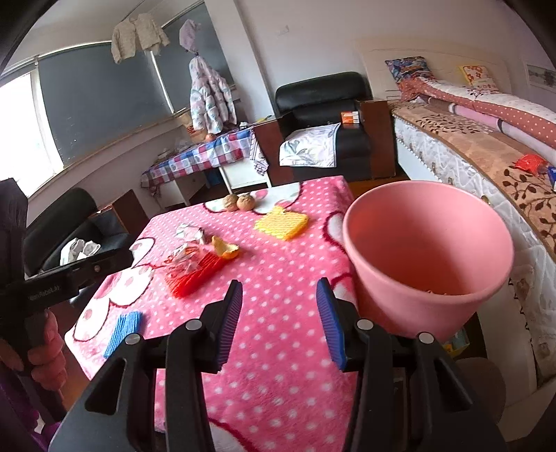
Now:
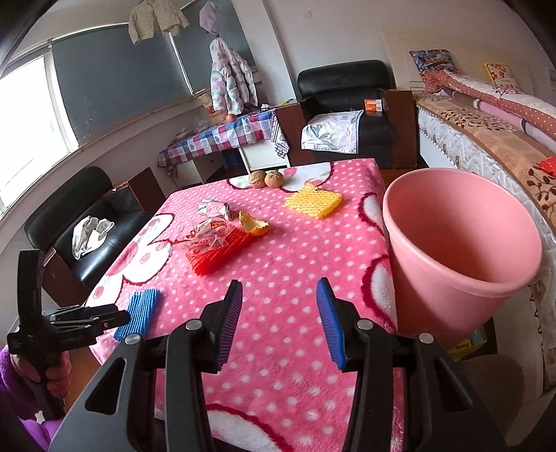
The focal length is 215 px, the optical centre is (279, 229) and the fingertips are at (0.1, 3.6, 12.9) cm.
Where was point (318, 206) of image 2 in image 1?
[285, 228]
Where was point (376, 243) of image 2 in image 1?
[337, 262]
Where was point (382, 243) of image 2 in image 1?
[343, 262]
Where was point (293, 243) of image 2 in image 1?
[261, 265]
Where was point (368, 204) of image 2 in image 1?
[333, 223]
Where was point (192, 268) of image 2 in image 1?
[171, 291]
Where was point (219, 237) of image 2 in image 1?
[193, 262]
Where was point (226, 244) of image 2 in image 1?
[200, 268]
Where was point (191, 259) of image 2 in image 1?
[169, 282]
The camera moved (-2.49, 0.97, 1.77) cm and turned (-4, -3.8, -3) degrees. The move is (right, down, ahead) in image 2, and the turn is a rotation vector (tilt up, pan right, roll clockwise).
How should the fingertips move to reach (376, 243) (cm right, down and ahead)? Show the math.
Match in image 1: (337, 262)
Lens distortion: too large to triangulate
Depth ≈ 21.6 cm
Right of the camera ≈ 10.6 cm
Down from the camera ≈ 1.5 cm
Offset = (right, down, depth) - fingertips = (10.6, 1.5, 21.6) - (0.1, 3.6, 12.9) = (10.5, -2.1, 8.7) cm
Between the fingers? no
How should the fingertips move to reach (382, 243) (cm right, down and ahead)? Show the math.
Match in image 1: (343, 262)
Lens distortion: too large to triangulate
Depth ≈ 21.5 cm
Right of the camera ≈ 11.3 cm
Down from the camera ≈ 1.6 cm
Offset = (right, down, depth) - fingertips = (11.3, 1.6, 21.5) - (0.1, 3.6, 12.9) = (11.2, -2.0, 8.6) cm
Between the fingers? no
